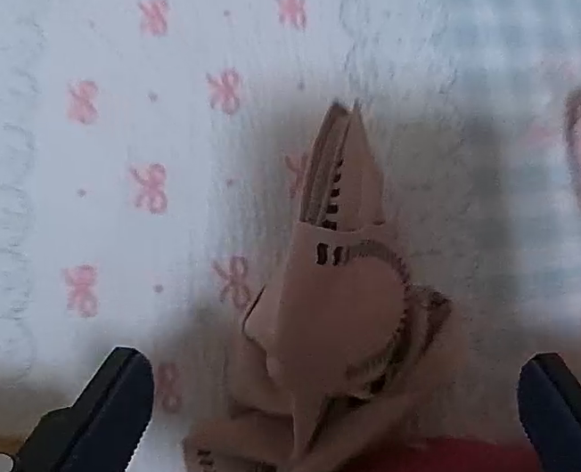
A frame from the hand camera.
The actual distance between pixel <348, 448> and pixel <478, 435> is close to 2.2 in.
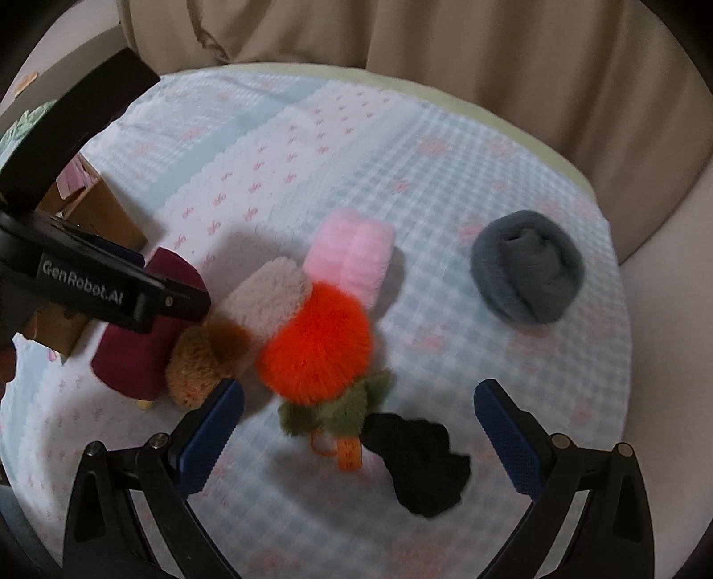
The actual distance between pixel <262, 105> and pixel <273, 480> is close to 20.3 in.
